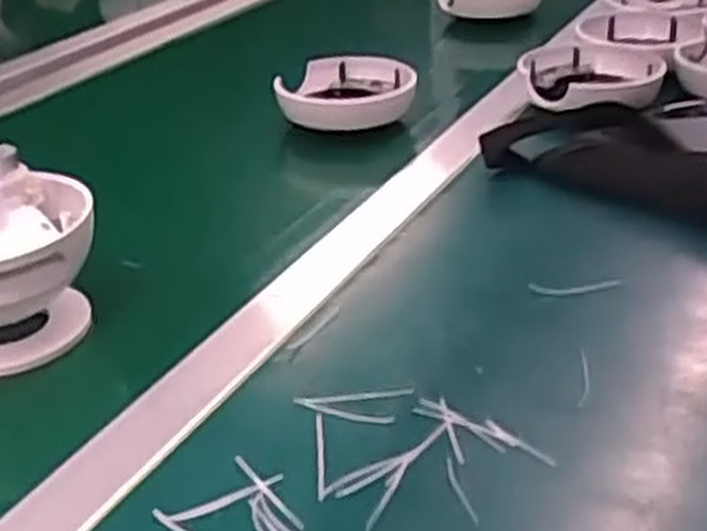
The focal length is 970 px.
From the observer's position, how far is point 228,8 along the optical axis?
1.380 m

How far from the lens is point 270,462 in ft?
1.448

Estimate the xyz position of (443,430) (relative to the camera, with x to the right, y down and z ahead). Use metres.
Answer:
(0.042, 0.077, 0.462)

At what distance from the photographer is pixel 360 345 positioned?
52.4 centimetres

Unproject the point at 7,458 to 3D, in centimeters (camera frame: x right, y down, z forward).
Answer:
(-32.4, 18.0, 91.0)

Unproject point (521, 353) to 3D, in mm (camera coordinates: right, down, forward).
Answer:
(90, 47, 528)

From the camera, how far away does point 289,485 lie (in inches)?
16.98

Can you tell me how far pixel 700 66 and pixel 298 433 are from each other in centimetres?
57.9

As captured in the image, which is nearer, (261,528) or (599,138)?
(261,528)

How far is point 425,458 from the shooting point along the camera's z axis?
445mm

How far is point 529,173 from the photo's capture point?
718 millimetres

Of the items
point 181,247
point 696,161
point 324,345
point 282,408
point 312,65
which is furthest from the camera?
point 181,247

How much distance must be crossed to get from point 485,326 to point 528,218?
12.8 centimetres

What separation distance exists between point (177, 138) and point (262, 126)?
95 millimetres

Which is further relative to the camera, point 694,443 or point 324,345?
point 324,345

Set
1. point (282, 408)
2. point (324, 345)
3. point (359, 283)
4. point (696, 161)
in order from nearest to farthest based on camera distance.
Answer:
1. point (282, 408)
2. point (324, 345)
3. point (359, 283)
4. point (696, 161)

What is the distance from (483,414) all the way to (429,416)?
0.026 m

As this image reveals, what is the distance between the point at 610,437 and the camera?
455 millimetres

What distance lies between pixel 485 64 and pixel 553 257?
58.6 centimetres

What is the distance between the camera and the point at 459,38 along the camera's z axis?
1.124 m

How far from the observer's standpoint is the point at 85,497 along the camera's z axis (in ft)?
1.412

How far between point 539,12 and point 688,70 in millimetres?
340

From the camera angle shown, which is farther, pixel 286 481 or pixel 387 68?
pixel 387 68
